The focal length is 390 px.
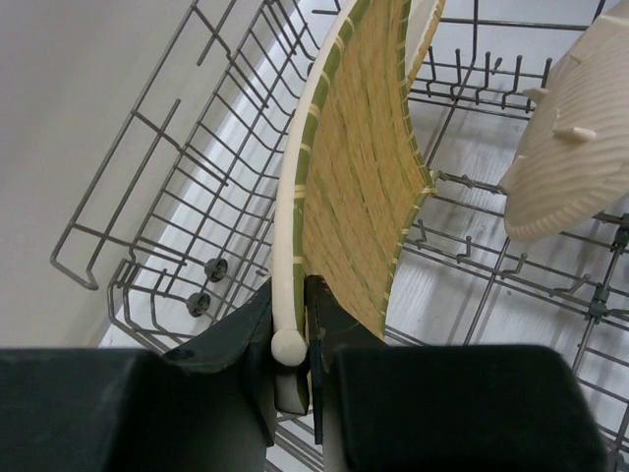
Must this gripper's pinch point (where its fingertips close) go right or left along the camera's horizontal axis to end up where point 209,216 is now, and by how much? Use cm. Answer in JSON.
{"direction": "left", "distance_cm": 13.9}

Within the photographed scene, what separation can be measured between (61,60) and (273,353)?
0.51 meters

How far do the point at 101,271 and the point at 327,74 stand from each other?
22.47 inches

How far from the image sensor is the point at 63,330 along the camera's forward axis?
571 millimetres

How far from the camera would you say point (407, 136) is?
29.3 cm

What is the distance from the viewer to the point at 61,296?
0.55 metres

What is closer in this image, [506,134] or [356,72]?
[356,72]

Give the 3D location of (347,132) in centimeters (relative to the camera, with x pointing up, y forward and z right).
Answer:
(5.3, 18.7, 1.5)

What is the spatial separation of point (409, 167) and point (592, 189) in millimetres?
125

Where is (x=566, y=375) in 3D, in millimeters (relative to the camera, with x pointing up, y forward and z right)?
(-12, 33, 22)

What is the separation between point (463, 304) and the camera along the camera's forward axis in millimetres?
417

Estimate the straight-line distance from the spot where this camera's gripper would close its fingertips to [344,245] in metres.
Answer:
0.07

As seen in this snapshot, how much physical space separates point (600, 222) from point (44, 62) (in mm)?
622

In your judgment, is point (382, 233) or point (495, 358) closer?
point (495, 358)

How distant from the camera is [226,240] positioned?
0.53m

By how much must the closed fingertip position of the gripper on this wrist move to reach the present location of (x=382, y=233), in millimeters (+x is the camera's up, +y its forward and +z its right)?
(22, 127, 53)

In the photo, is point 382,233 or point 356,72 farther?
point 382,233

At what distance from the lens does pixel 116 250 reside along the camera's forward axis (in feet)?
1.96

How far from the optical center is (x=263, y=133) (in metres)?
0.58

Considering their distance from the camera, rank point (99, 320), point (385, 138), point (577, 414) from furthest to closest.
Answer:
point (99, 320)
point (385, 138)
point (577, 414)

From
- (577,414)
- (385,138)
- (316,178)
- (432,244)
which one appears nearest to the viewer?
(577,414)

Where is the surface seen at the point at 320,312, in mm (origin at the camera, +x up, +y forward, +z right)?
(-18, 101, 1)

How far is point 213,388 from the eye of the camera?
4.6 cm

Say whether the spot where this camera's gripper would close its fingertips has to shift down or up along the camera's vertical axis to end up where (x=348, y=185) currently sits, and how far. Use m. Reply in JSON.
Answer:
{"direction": "up", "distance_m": 0.046}

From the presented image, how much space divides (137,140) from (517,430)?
0.61 metres

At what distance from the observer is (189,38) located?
1.836 feet

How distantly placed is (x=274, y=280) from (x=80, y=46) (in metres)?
0.50
